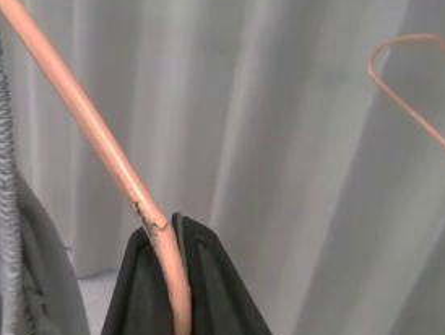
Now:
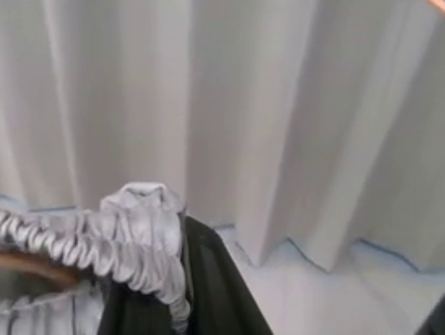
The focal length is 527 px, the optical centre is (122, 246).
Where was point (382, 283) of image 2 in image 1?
out of view
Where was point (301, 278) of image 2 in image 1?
out of view
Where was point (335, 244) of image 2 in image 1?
out of view
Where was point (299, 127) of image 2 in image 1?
[419, 299]
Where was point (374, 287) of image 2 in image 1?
out of view
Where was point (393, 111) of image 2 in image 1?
out of view
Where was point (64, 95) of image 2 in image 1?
[215, 212]
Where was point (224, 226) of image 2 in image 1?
out of view
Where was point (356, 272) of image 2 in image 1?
out of view
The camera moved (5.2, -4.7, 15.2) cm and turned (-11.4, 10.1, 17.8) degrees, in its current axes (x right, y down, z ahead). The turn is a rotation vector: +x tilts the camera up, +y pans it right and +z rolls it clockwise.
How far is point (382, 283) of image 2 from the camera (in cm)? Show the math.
Same point in image 1: out of view, so can't triangulate
Depth by eye ≈ 124.8 cm
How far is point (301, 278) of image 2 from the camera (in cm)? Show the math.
Same point in image 1: out of view, so can't triangulate
Depth by eye ≈ 125.8 cm
